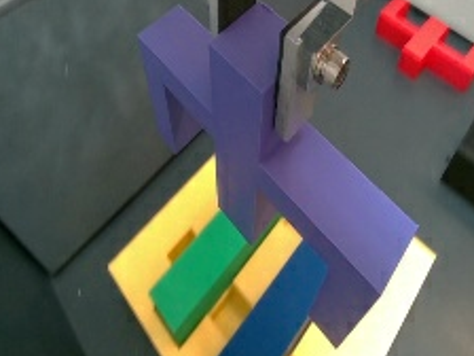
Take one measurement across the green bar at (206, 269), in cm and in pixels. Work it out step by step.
Physical span ≈ 4.8 cm
Edge pixels: (184, 252), (227, 286)
Span in pixels = sqrt((227 - 184)^2 + (286 - 252)^2) = 55 px
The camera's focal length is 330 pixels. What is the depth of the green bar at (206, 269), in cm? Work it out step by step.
Depth = focal length * physical span / span in pixels = 330 * 4.8 / 55 = 28.8 cm
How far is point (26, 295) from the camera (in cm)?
32.7
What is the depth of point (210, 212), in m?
0.355
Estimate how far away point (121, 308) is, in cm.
36.3
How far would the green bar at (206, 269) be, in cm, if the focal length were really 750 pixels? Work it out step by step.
Depth = focal length * physical span / span in pixels = 750 * 4.8 / 55 = 65.5 cm
